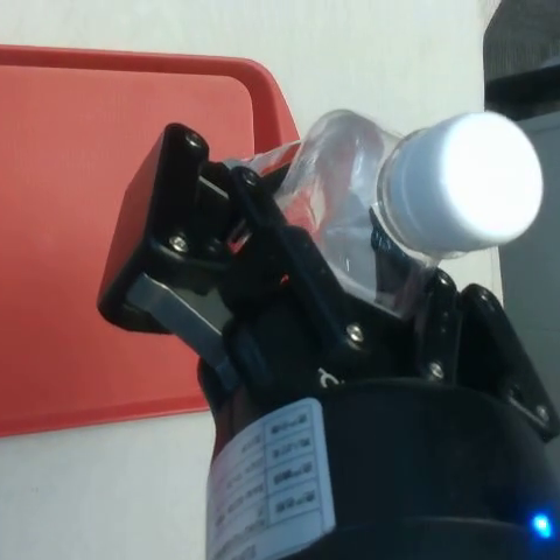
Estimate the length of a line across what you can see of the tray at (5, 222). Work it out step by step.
Actual size ≈ 26.2 cm
Edge pixels: (75, 50), (75, 426)
Size in the image = 426 - 50 = 376 px
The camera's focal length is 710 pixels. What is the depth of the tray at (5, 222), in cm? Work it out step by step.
Distance = focal length × actual size / size in the image = 710 × 26.2 / 376 = 49.5 cm
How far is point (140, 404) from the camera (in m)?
0.524
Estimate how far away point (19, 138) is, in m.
0.490
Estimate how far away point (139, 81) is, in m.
0.515
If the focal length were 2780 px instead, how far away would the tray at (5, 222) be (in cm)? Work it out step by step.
Distance = focal length × actual size / size in the image = 2780 × 26.2 / 376 = 193.7 cm
